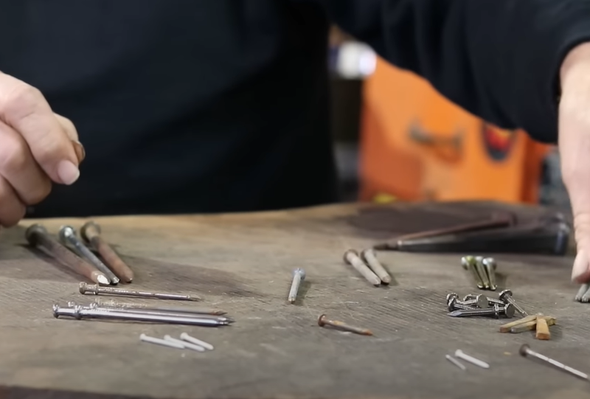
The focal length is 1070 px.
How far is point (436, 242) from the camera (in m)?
0.811
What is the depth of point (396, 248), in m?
0.806
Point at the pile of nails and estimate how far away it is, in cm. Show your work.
Position in the image: (484, 305)
Endpoints: (447, 304), (521, 307)
Apparent span = √((521 - 447)² + (307 - 304)²) = 74 px
Actual span ≈ 4.6 cm
Depth = focal length · actual span / apparent span = 1070 · 4.6 / 74 = 66.5 cm
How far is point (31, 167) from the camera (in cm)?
73.4
